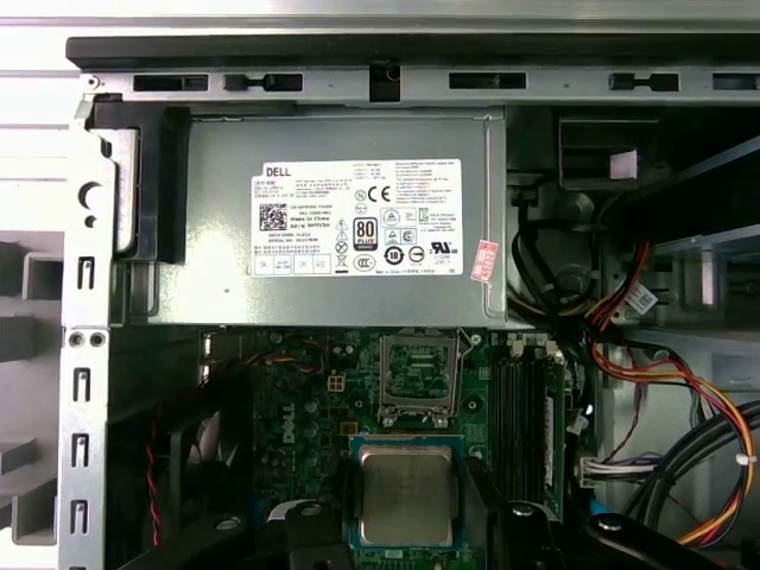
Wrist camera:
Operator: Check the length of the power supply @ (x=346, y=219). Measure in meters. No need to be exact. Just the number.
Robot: 0.12
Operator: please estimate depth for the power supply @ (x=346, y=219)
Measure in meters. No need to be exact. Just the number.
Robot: 0.17
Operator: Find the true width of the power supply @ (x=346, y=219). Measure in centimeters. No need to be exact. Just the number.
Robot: 8
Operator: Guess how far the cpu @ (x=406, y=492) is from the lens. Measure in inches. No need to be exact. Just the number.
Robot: 6
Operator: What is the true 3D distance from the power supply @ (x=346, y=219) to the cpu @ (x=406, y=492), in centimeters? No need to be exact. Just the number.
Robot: 10
